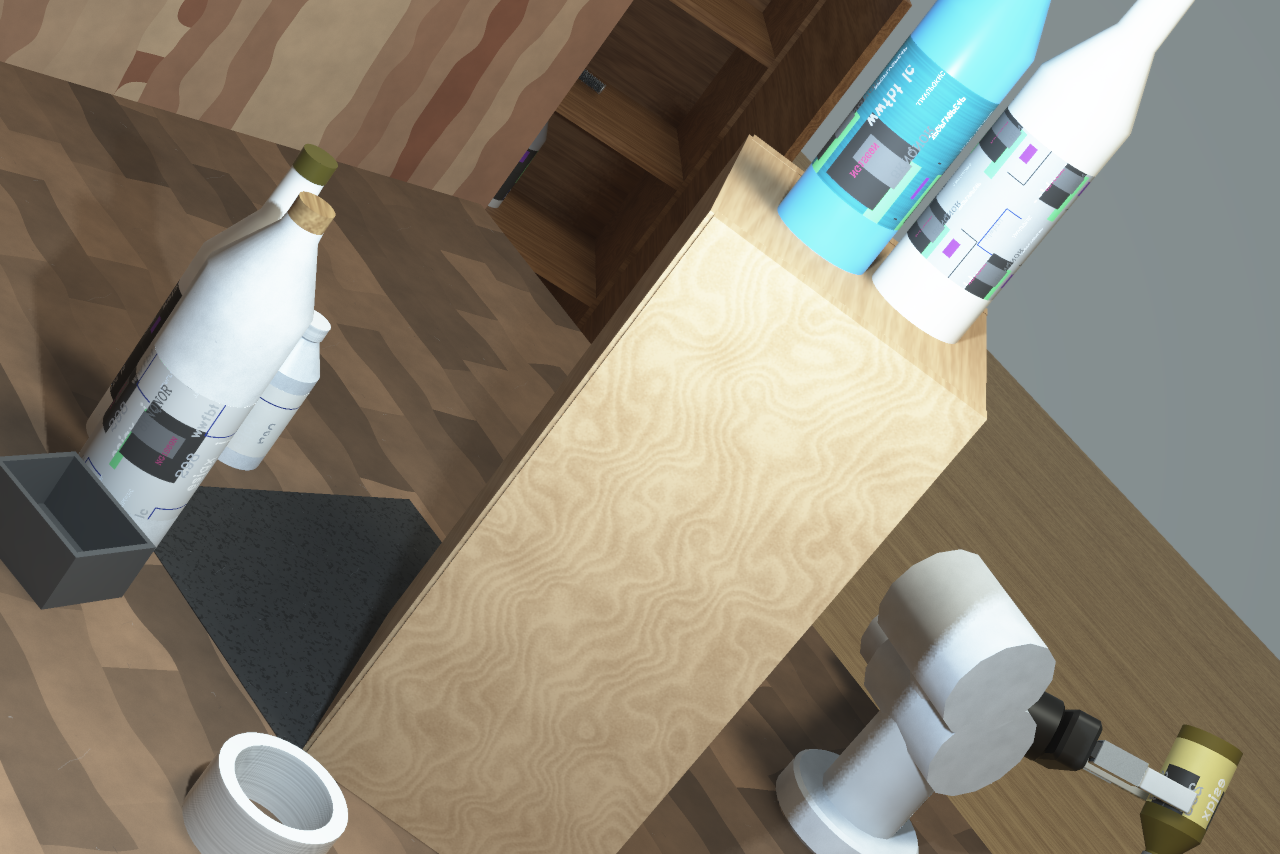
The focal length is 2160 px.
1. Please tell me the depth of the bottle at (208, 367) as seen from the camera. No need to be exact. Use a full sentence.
The z-distance from the camera to the bottle at (208, 367) is 1.6 m.
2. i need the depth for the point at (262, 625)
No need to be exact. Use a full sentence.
The estimated depth of the point at (262, 625) from the camera is 1.7 m.
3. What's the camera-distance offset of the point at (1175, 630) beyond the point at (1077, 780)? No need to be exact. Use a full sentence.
The depth gap between the point at (1077, 780) and the farther point at (1175, 630) is 1.2 m.
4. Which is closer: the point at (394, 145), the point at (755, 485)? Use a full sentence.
In the comparison between the point at (394, 145) and the point at (755, 485), the closer to the camera is the point at (755, 485).
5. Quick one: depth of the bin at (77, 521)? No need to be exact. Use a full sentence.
The depth of the bin at (77, 521) is 1.6 m.
